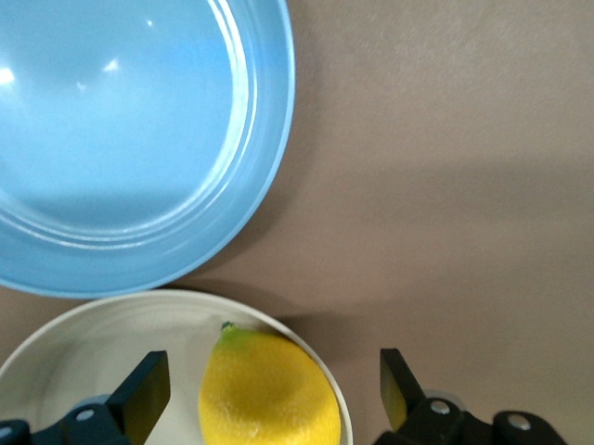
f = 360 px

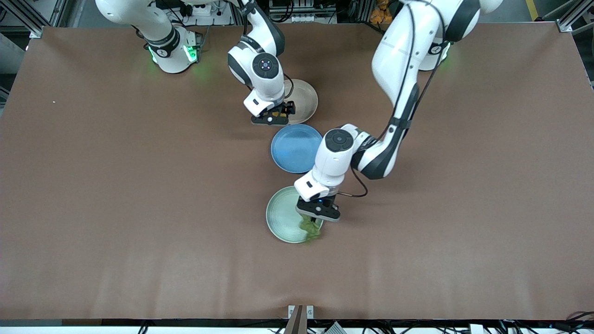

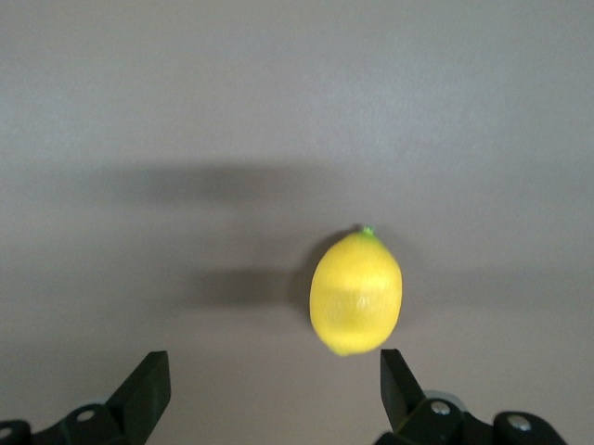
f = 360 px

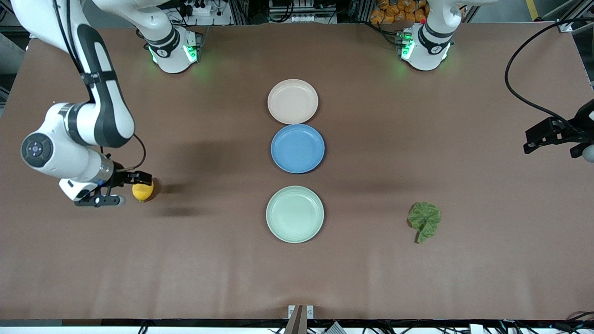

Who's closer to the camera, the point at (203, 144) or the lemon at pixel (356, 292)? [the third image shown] The lemon at pixel (356, 292).
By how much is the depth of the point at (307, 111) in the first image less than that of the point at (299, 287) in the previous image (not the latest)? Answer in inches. 4.2 inches.
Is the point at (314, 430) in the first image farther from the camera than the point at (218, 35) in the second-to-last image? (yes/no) No.
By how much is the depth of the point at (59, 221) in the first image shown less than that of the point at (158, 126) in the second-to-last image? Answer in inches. 3.3 inches.
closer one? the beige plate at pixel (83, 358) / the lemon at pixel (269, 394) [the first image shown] The lemon.
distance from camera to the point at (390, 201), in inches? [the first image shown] 7.6 inches.
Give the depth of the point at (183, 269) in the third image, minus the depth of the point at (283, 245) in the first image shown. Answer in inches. 3.6 inches.
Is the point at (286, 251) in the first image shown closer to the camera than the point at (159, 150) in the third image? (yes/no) Yes.
